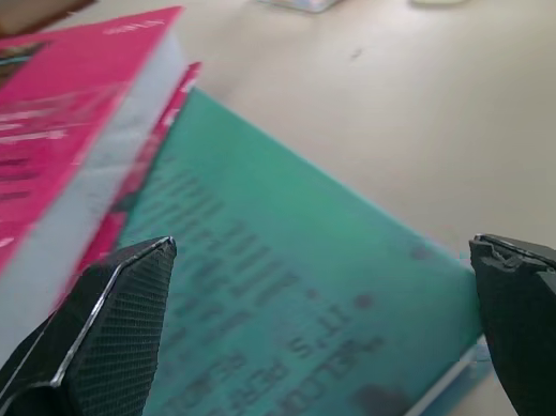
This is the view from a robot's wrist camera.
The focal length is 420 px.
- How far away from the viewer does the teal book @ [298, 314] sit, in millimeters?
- 107mm.
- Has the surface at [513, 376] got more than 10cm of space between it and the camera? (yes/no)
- No.
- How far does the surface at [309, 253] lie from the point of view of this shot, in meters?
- 0.119m.
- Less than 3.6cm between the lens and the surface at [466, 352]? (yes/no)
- No.
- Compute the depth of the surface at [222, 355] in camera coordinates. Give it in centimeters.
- 10.7cm.
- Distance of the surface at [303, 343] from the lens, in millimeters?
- 102mm.
